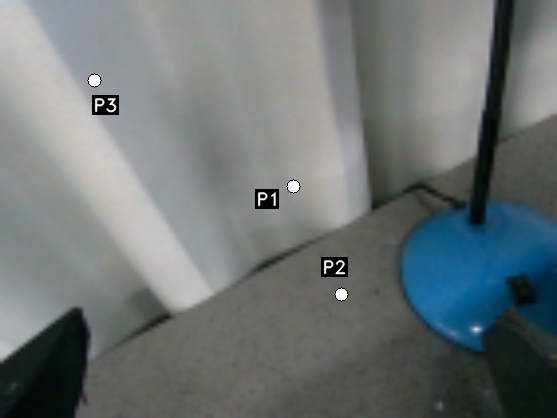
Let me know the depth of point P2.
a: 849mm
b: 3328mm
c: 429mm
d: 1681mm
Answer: c
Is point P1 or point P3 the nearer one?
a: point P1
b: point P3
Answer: b
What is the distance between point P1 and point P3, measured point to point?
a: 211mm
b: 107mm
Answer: a
